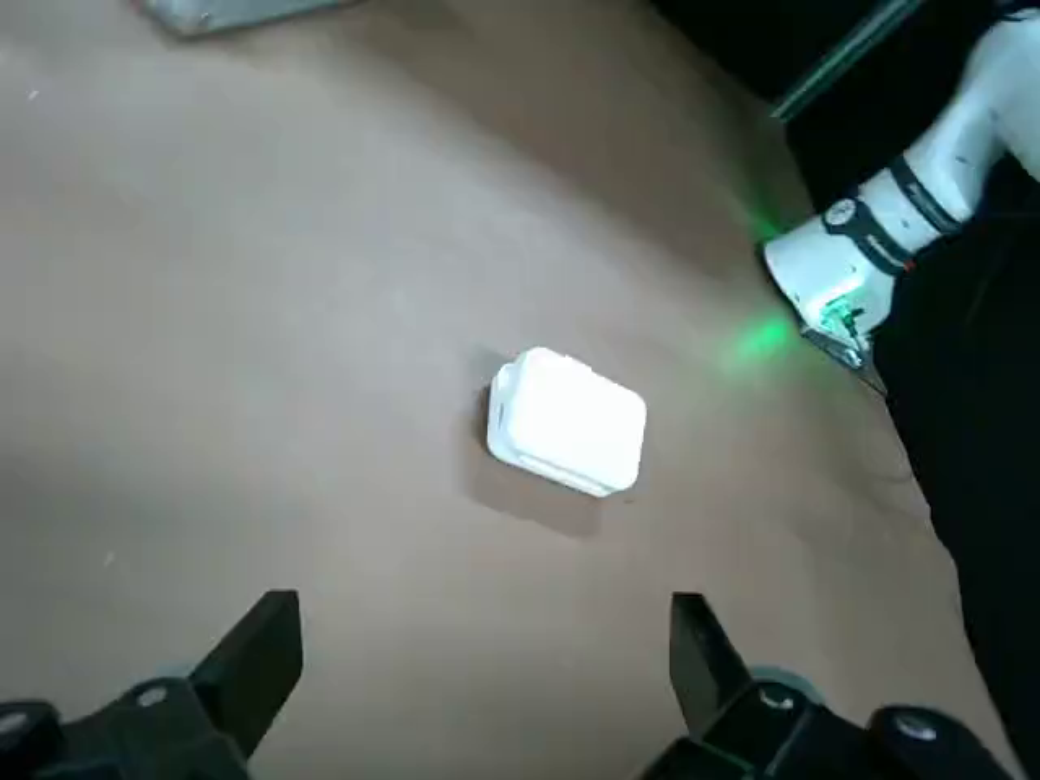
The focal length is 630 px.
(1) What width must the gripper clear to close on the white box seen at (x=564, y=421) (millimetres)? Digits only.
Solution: 113
